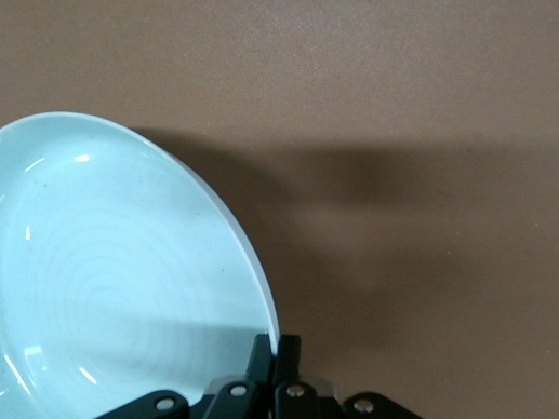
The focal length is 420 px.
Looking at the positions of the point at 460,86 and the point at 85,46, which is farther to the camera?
the point at 85,46

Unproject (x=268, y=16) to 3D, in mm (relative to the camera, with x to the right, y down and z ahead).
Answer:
(-5, -87, 189)

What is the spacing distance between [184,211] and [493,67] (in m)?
0.147

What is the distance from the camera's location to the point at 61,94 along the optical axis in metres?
0.215

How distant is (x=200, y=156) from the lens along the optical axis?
210 mm

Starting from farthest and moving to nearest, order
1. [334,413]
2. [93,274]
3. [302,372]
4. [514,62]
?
[302,372]
[93,274]
[514,62]
[334,413]

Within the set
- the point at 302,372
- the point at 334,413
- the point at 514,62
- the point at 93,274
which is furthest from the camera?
the point at 302,372

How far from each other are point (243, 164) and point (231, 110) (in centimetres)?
2.6

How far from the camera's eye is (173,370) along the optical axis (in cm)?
19.2

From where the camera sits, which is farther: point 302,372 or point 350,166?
point 302,372

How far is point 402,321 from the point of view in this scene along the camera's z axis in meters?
0.214

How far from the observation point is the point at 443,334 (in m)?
0.212

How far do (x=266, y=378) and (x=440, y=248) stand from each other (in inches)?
4.52

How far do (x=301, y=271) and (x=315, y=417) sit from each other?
114 millimetres

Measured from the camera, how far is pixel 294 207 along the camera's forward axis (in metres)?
0.208

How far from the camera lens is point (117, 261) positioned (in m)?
0.192

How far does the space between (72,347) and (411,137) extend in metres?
0.191

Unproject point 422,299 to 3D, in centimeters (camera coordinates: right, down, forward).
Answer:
(7.3, 4.6, 20.9)

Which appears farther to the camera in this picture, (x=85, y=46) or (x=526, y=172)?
(x=85, y=46)

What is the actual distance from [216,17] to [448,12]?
103 millimetres

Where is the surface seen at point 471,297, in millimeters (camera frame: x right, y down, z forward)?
(97, 45, 204)

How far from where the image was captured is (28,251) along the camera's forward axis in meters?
0.206

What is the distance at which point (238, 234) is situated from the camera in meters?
0.148
